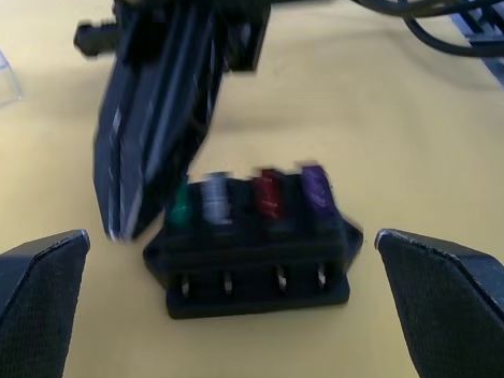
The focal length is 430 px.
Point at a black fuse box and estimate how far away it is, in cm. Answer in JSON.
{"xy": [254, 262], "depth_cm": 14.1}
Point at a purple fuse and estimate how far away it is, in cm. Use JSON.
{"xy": [314, 178], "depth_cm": 14.9}
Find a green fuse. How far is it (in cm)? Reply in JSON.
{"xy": [180, 214], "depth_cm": 14.3}
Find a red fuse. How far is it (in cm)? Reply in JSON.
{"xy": [265, 185], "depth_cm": 14.7}
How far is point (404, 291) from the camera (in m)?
0.090
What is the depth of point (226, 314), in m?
0.148
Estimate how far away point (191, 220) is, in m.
0.144
